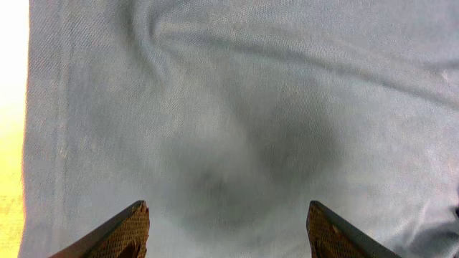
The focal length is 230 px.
What is the Euclidean distance from the gripper fingertips to the fabric at x=226, y=110?
A. 84 millimetres B. 173 millimetres C. 355 millimetres
Answer: A.
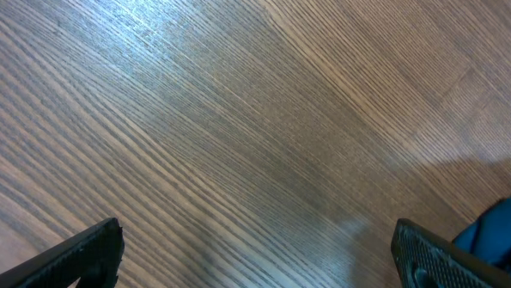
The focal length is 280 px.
What is the Euclidean distance from the gripper fingertips to the blue cloth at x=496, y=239?
A. 643 millimetres B. 424 millimetres C. 185 millimetres D. 280 millimetres
Answer: D.
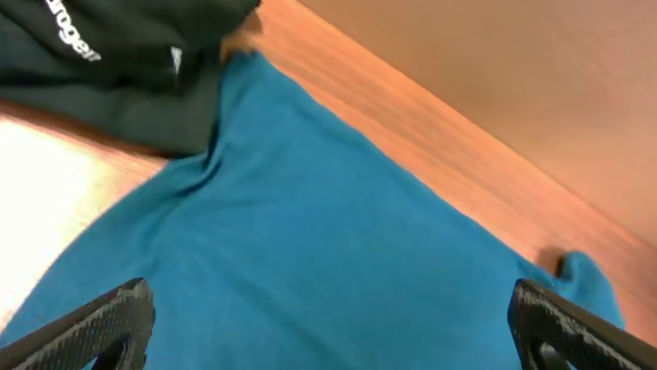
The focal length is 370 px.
What is the Euclidean distance from the gripper fingertips to the black garment at x=150, y=13?
A. 769 millimetres B. 1411 millimetres C. 419 millimetres D. 229 millimetres
Answer: D.
